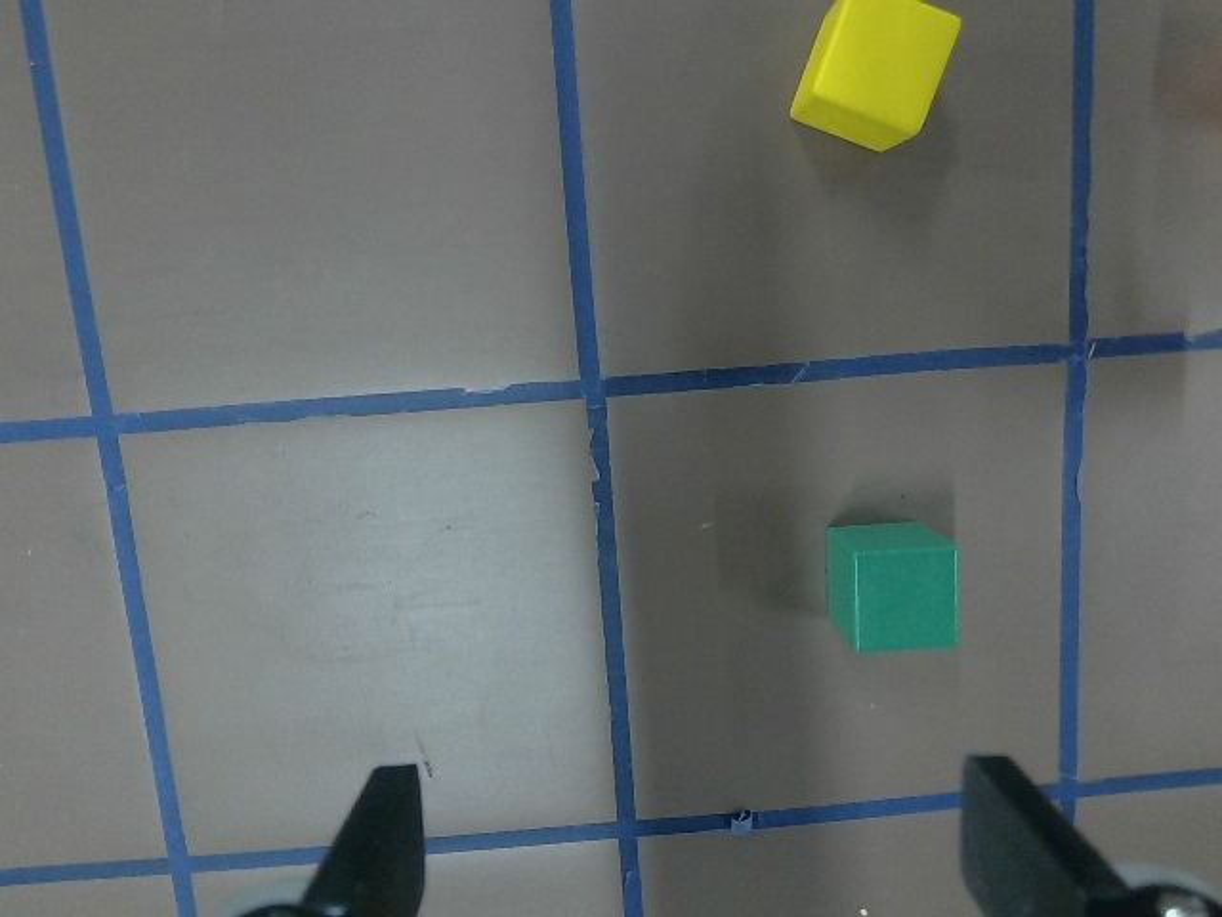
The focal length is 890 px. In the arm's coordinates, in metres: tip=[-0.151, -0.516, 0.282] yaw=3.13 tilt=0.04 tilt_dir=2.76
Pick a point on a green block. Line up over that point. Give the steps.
Green block: pixel (892, 574)
Going straight down, the gripper lands at: (625, 503)
Error right in the picture ≈ 0.121 m
Error up in the picture ≈ -0.028 m
Picture right, in the arm's axes = (cos(yaw), sin(yaw)) = (cos(3.13), sin(3.13)) = (-1.000, 0.012)
Picture up, in the arm's axes = (-sin(yaw), cos(yaw)) = (-0.012, -1.000)
Move = error right * picture right + error up * picture up = 0.121 * (-1.000, 0.012) + (-0.028) * (-0.012, -1.000) = (-0.121, 0.029) m
Target = tip + move = (-0.151, -0.516) + (-0.121, 0.029) = (-0.272, -0.487) m
Distance to move = sqrt((-0.121)^2 + 0.029^2) = 0.124 m
Already lined up (within 0.02 m)? 0.124 >= 0.02, so no
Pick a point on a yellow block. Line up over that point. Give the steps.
Yellow block: pixel (881, 56)
Going straight down, the gripper lands at: (625, 503)
Error right in the picture ≈ 0.109 m
Error up in the picture ≈ 0.196 m
Picture right, in the arm's axes = (cos(yaw), sin(yaw)) = (cos(3.13), sin(3.13)) = (-1.000, 0.012)
Picture up, in the arm's axes = (-sin(yaw), cos(yaw)) = (-0.012, -1.000)
Move = error right * picture right + error up * picture up = 0.109 * (-1.000, 0.012) + 0.196 * (-0.012, -1.000) = (-0.111, -0.195) m
Target = tip + move = (-0.151, -0.516) + (-0.111, -0.195) = (-0.262, -0.711) m
Distance to move = sqrt((-0.111)^2 + (-0.195)^2) = 0.224 m
Already lined up (within 0.02 m)? 0.224 >= 0.02, so no
